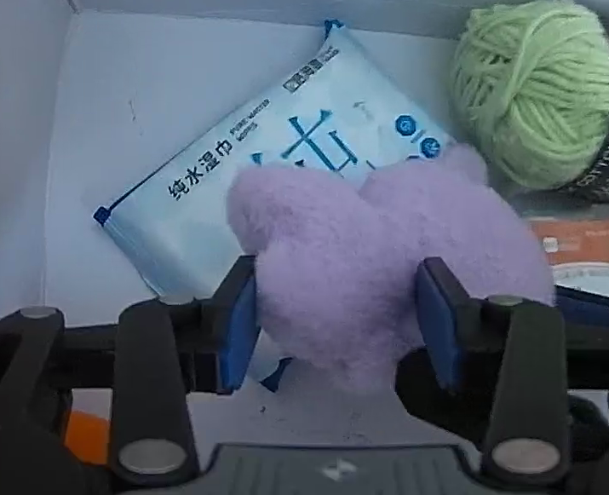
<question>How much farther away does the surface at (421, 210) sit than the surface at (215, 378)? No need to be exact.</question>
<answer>5 centimetres</answer>
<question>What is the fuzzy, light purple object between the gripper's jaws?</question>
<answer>A plush toy.</answer>
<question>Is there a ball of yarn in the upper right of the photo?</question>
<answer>Yes, there is.</answer>
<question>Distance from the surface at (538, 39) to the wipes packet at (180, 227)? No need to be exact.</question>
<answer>14 centimetres</answer>
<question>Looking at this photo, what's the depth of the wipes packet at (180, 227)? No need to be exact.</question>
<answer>21 centimetres</answer>
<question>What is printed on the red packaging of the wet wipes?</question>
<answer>The wipes' packaging is pale blue, not red.</answer>
